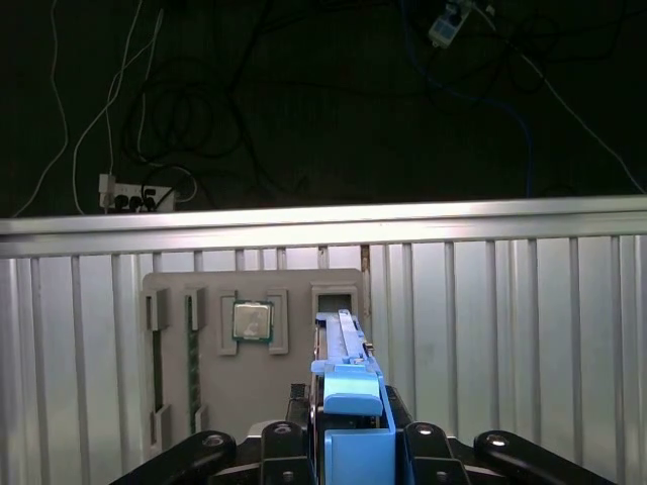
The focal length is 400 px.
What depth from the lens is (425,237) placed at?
0.38 meters

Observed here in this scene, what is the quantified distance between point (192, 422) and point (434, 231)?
28.5cm

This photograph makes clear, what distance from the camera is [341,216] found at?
14.98 inches

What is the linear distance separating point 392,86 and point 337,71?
176 millimetres

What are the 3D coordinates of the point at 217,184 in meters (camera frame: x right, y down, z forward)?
(-0.324, -0.195, 1.226)

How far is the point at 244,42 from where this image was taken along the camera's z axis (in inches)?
47.93

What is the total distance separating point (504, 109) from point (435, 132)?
8.92 inches

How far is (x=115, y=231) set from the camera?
1.252 feet

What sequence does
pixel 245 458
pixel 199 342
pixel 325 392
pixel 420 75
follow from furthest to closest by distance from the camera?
pixel 420 75
pixel 199 342
pixel 325 392
pixel 245 458

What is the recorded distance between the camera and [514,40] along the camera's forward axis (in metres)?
1.21

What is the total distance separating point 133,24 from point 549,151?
4.409 feet

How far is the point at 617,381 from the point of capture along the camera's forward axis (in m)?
0.38

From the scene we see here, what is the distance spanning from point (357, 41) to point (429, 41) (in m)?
0.22

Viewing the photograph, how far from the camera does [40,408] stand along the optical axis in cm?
38.5

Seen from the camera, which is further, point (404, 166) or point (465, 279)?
point (404, 166)

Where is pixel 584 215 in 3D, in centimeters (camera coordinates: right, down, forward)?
(25.0, -3.1, 37.8)

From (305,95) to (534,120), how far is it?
2.315ft

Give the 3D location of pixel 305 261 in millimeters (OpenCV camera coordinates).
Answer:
(-17, 13, 381)

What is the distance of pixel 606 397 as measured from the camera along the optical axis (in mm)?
383

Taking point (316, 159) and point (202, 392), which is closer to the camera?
point (202, 392)

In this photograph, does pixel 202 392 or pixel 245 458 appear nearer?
pixel 245 458

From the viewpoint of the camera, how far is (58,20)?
1237 mm

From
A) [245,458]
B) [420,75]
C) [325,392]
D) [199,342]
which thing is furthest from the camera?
[420,75]
